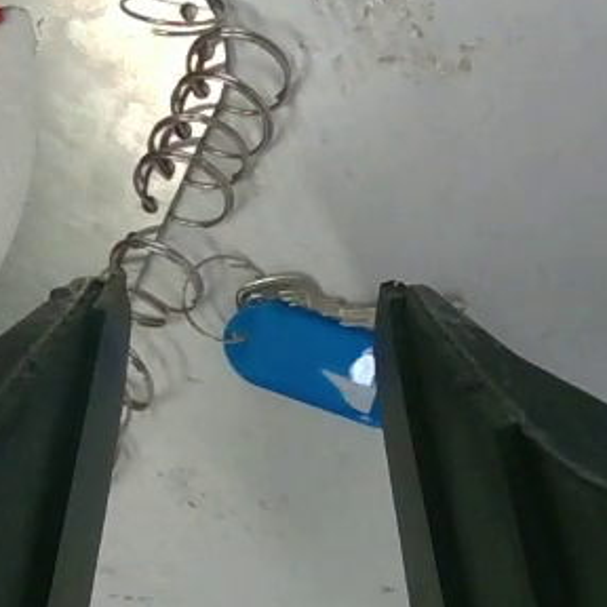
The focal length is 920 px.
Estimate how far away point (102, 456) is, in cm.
13.9
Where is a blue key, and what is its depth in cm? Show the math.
Position in the image: (300, 353)
Opposite edges: (295, 399), (323, 317)
Size in the image = sqrt((323 - 295)^2 + (399 - 317)^2) = 87 px
Real size ≈ 2.1 cm
Distance from the camera = focal length * real size / size in the image = 920 * 2.1 / 87 = 22.2 cm
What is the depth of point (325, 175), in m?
0.206
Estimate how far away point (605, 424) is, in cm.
8.7
